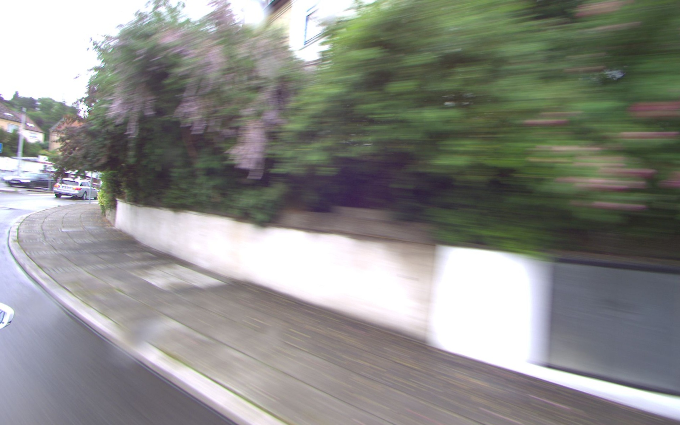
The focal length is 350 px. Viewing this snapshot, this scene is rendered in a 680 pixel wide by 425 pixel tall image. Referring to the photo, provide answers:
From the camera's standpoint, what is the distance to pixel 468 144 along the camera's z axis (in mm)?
3547

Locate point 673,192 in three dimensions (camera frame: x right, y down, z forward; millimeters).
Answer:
(3341, -288, 3512)

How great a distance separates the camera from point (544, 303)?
3727 mm

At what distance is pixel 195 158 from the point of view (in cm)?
674

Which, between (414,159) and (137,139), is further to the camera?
(137,139)

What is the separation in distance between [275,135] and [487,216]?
3762mm

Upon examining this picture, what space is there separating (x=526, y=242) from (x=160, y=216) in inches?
307

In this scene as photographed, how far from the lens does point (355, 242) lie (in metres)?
4.94

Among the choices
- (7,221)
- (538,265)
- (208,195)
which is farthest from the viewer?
(7,221)

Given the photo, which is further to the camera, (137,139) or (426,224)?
(137,139)

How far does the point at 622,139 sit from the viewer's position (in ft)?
10.0

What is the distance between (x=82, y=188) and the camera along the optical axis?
25841 millimetres

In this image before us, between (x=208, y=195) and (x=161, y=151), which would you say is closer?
(x=208, y=195)

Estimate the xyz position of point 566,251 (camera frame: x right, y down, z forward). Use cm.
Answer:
(248, 32, 385)

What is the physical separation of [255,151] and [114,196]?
28.9 ft

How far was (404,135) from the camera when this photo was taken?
388 cm

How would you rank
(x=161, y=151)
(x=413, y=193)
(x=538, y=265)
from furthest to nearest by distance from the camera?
(x=161, y=151) → (x=413, y=193) → (x=538, y=265)

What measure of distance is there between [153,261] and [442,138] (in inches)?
247

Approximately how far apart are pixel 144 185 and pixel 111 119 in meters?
2.21

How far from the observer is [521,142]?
136 inches

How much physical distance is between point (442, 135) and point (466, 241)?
1.30 metres

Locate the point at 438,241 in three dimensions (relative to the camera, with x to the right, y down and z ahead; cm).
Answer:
(126, 24, 454)

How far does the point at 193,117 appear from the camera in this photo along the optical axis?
5255 mm
